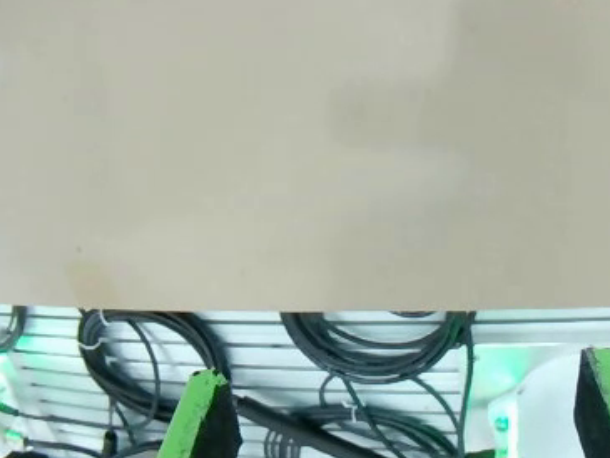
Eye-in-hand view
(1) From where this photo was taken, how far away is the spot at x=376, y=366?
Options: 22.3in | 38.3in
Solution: 22.3in
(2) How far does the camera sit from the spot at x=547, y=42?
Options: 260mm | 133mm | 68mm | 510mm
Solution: 260mm
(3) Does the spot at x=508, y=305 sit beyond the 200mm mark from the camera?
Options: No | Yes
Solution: Yes
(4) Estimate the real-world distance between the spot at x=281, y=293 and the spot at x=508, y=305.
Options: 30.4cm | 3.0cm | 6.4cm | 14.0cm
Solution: 14.0cm
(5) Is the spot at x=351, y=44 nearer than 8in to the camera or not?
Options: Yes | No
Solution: No
